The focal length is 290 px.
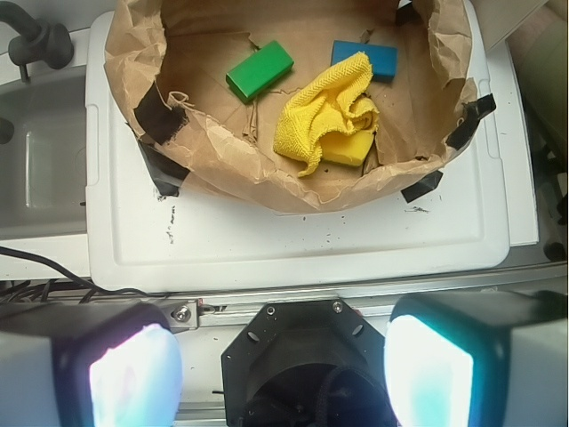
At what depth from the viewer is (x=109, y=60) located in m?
0.192

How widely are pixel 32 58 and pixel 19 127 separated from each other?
9.0 cm

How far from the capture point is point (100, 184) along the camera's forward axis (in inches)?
11.25

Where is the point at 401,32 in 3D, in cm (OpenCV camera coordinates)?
(13.1, -18.5, 27.9)

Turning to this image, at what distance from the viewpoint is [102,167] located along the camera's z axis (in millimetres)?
287

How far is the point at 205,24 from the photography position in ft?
0.934

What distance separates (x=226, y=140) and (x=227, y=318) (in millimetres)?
176

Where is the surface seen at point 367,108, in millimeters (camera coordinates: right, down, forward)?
(78, -88, 231)

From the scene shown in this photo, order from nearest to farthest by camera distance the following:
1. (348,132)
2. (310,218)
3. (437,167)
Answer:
(437,167) < (348,132) < (310,218)

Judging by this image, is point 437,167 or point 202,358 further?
point 202,358

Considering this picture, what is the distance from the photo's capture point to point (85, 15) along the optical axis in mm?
293

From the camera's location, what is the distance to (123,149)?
0.288 metres

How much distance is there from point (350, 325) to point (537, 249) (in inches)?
8.33

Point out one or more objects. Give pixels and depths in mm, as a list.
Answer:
- green block (259,70): 269 mm
- bag (223,170): 169 mm

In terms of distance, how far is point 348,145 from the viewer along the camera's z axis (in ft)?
0.832

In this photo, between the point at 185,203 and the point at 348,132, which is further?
the point at 185,203

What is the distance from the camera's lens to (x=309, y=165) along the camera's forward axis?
9.56 inches

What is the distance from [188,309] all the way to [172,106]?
18.2 cm
